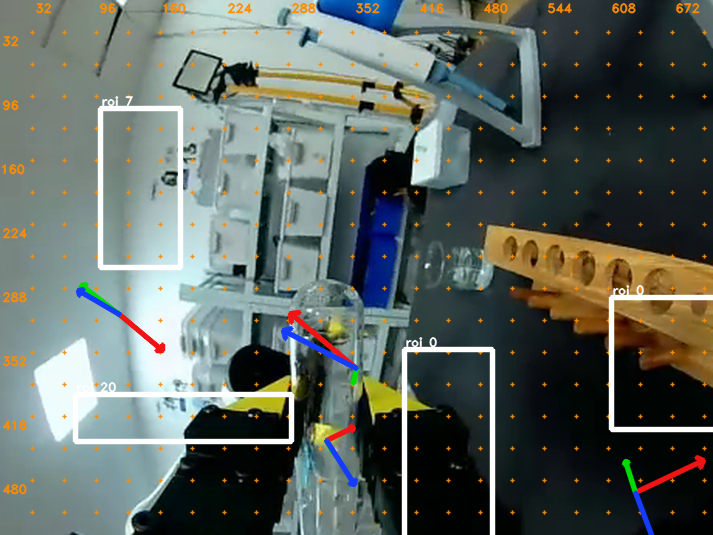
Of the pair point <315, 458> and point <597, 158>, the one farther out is point <597, 158>.
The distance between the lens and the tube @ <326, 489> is 3.6 in.
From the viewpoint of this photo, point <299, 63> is 82.8 in away.
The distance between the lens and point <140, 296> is 90.3 in.
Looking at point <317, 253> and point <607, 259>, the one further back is point <317, 253>.
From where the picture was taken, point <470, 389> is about 17.4 in away.
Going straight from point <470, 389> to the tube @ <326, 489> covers 16.0 in.
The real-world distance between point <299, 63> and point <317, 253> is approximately 59.2 in.
